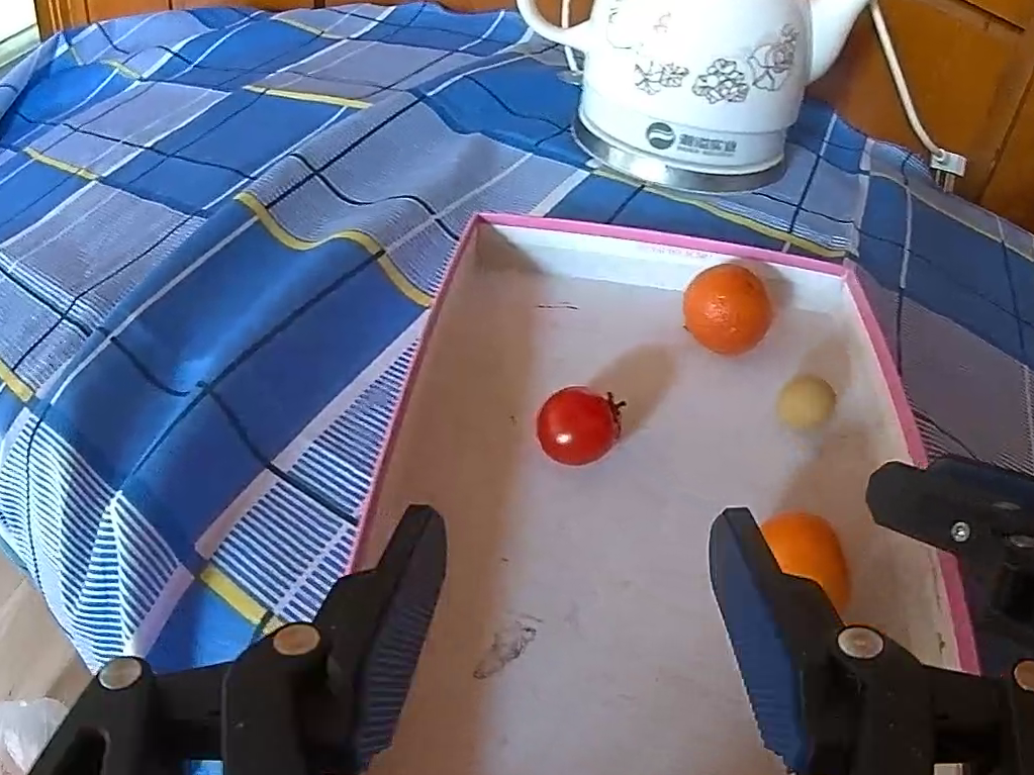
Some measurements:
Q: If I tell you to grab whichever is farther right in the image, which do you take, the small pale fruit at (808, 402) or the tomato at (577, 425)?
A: the small pale fruit
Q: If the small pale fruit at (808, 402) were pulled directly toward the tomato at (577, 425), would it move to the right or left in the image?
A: left
